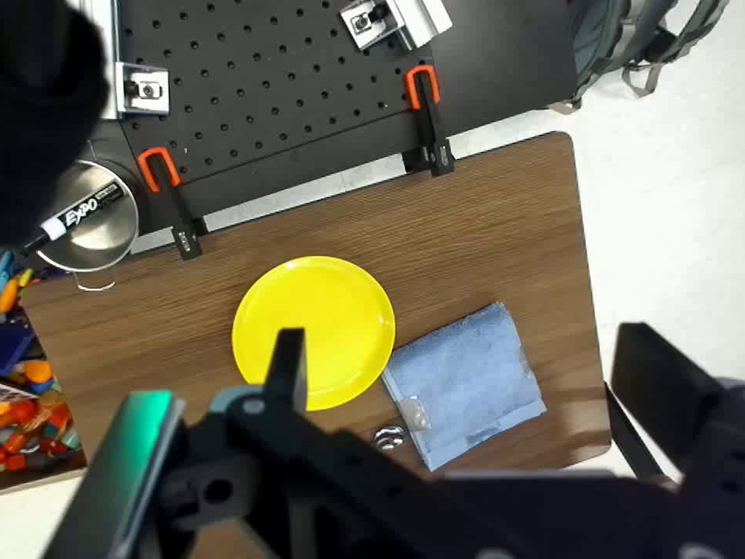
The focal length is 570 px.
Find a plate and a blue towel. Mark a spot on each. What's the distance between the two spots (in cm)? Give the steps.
Plate: at (317, 296), depth ≈ 65.3 cm
Blue towel: at (459, 377), depth ≈ 70.7 cm
Offset in the image plane ≈ 19.9 cm
Depth offset = 70.7 − 65.3 = 5.4 cm
Total distance = √(offset in the image plane² + depth offset²) = √(19.9² + 5.4²) = 20.6 cm
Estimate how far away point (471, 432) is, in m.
0.74
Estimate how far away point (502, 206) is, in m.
0.67
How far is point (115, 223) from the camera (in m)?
0.56
